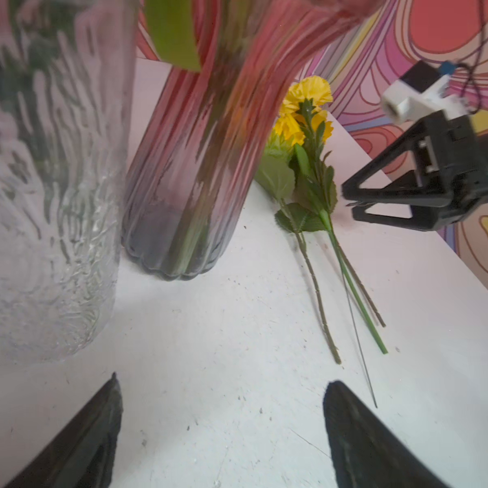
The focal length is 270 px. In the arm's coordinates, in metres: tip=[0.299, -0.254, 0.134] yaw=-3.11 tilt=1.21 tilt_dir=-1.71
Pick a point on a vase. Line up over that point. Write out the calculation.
Vase: at (188, 178)
Spot straight below the gripper: (147, 437)
Error right in the picture ≈ -0.017 m (measured in the arm's xy plane; from this camera angle, the point appears right of the landing spot)
Error up in the picture ≈ 0.114 m
Picture right, in the arm's axes = (cos(yaw), sin(yaw)) = (cos(-3.11), sin(-3.11)) = (-1.000, -0.032)
Picture up, in the arm's axes = (-sin(yaw), cos(yaw)) = (0.032, -1.000)
Move = error right * picture right + error up * picture up = -0.017 * (-1.000, -0.032) + 0.114 * (0.032, -1.000) = (0.021, -0.113) m
Goal = tip + move = (0.299, -0.254) + (0.021, -0.113) = (0.320, -0.367) m
Length of the move = sqrt(0.021^2 + (-0.113)^2) = 0.115 m
Lined up to begin with (within 0.02 m)? 0.115 >= 0.02, so no
